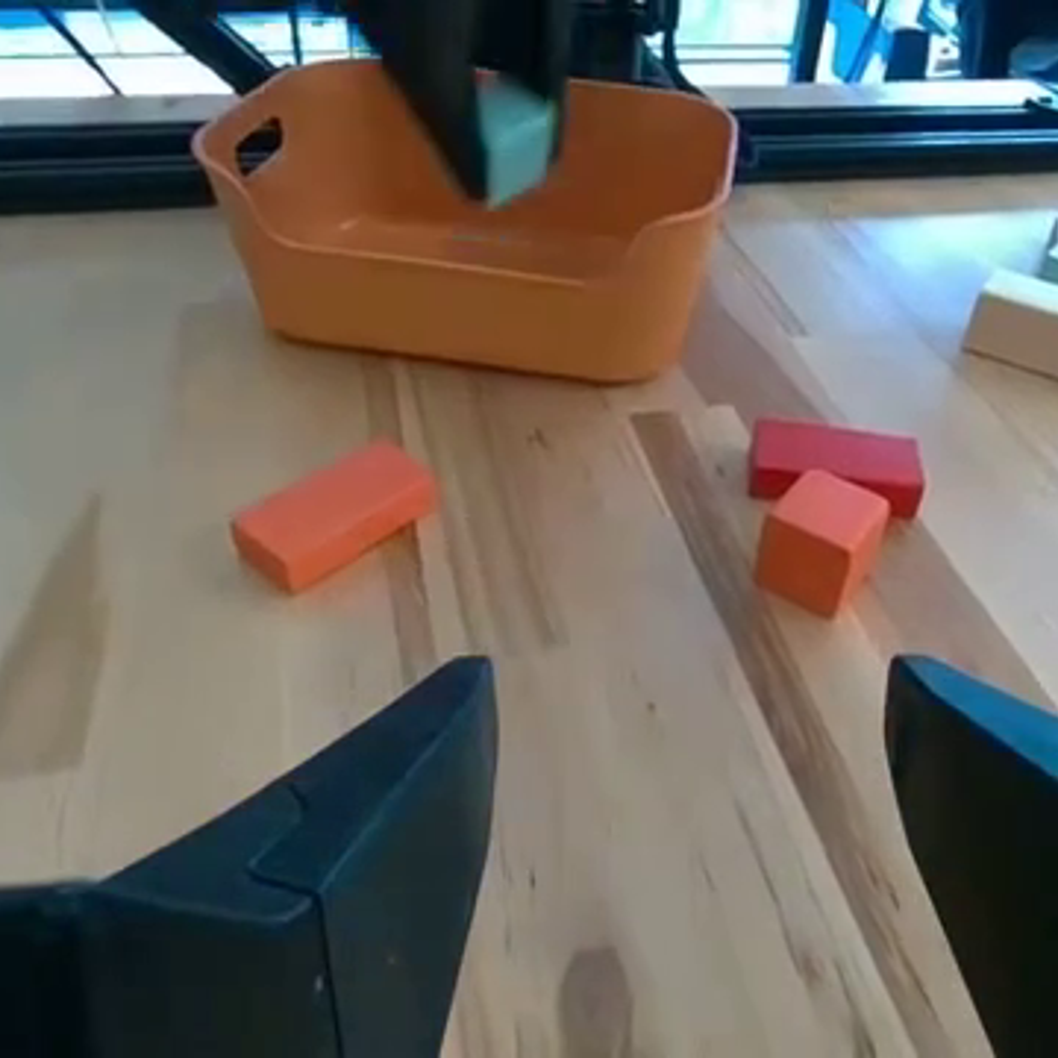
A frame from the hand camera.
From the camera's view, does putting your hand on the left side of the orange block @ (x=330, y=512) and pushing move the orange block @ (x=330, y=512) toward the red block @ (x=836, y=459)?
yes

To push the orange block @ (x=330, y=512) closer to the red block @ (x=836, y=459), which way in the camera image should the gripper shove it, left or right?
right

